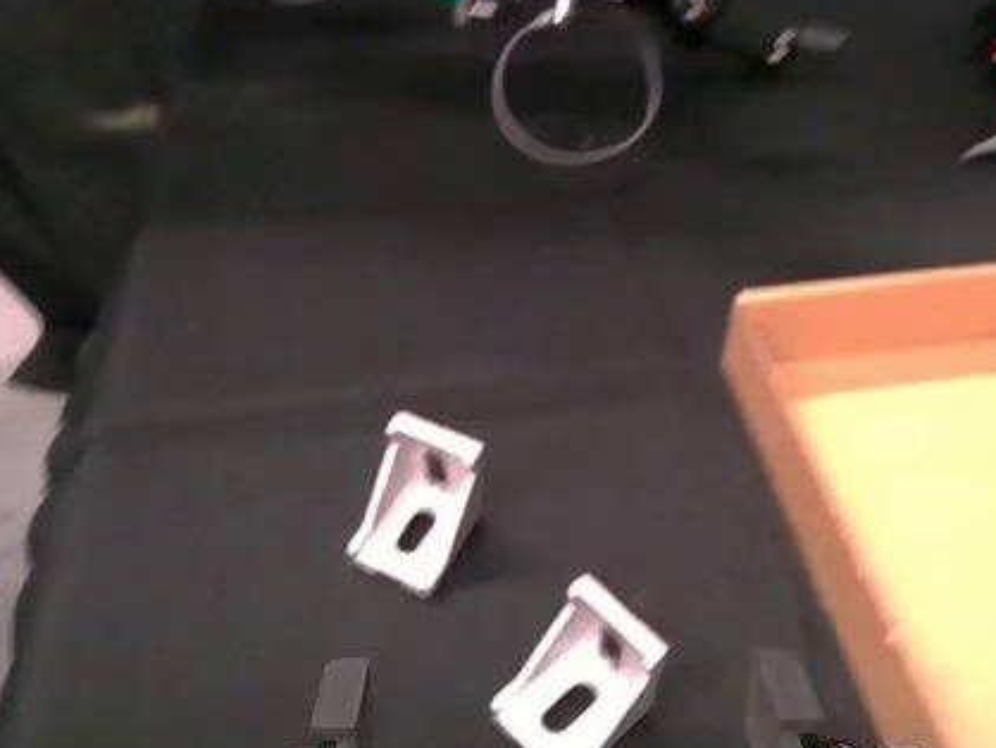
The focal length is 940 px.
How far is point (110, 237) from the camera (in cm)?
118.3
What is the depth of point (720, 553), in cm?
34.4
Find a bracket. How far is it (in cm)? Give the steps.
Position in the image: (584, 687)
Endpoints: (540, 644), (626, 730)
Span in the image = √((626 - 540)² + (730 - 644)²) = 122 px
Actual span ≈ 3.7 cm
Depth = focal length · actual span / span in the image = 940 · 3.7 / 122 = 28.5 cm
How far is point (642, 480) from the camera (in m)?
0.367
